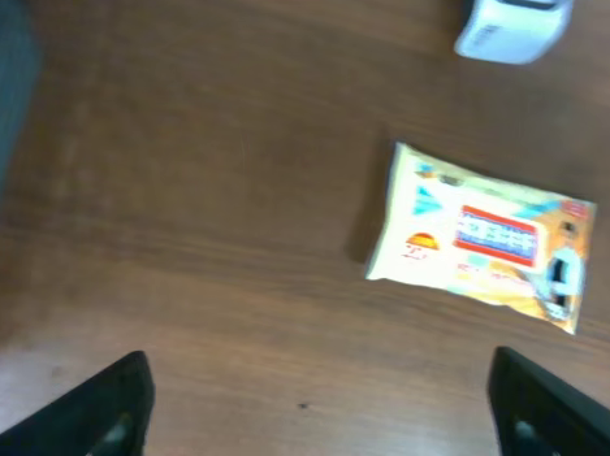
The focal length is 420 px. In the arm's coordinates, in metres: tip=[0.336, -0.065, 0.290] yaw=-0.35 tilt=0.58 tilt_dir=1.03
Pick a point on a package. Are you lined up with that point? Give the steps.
Package: at (485, 237)
Going straight down, the gripper lands at: (281, 296)
Gap right in the image ≈ 0.190 m
Gap up in the image ≈ 0.058 m
Image right, in the arm's axes = (cos(yaw), sin(yaw)) = (cos(-0.35), sin(-0.35)) = (0.939, -0.343)
Image up, in the arm's axes = (-sin(yaw), cos(yaw)) = (0.343, 0.939)
Move = gap right × image right + gap up × image up = 0.190 × (0.939, -0.343) + 0.058 × (0.343, 0.939) = (0.198, -0.011) m
Goal = tip + move = (0.336, -0.065) + (0.198, -0.011) = (0.534, -0.076) m
Distance to move = √(0.198² + (-0.011)²) = 0.198 m
Lined up (within 0.02 m)? 0.198 ≥ 0.02, so no
